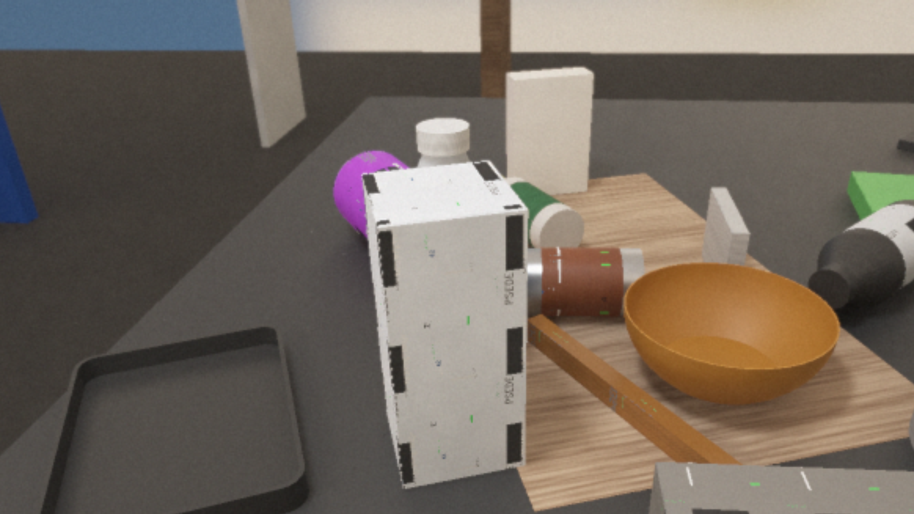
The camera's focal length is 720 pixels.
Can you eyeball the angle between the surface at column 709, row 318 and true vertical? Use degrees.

about 44 degrees

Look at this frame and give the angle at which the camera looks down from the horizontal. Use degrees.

about 27 degrees

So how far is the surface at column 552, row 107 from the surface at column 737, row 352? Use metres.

about 0.328 m

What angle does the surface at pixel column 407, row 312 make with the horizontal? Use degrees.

about 90 degrees

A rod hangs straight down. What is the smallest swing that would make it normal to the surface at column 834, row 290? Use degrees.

about 90 degrees

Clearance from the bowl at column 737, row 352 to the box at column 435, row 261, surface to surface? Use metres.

about 0.083 m

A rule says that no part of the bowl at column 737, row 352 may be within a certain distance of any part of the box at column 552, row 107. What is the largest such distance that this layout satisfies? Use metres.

about 0.263 m

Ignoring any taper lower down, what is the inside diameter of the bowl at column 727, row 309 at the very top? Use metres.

about 0.126 m

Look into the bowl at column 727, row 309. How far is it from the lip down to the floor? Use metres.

about 0.044 m

